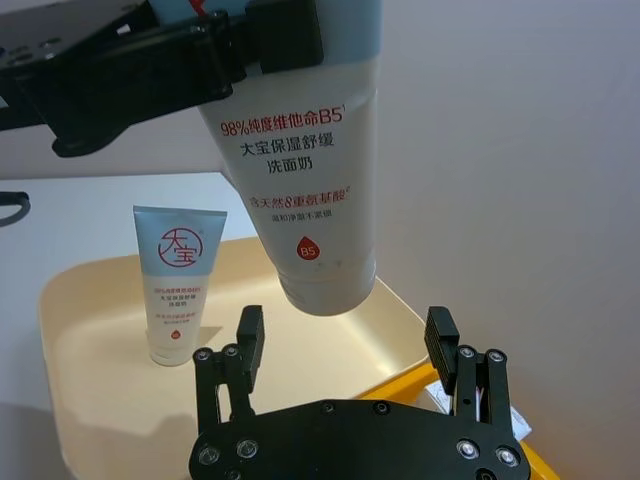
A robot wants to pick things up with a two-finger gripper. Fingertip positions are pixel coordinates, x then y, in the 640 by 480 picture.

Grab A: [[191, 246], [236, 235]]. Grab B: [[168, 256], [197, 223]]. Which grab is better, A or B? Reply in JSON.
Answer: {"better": "B", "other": "finger_hits_object"}

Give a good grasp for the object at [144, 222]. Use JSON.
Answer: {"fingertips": [[130, 246], [230, 236]]}

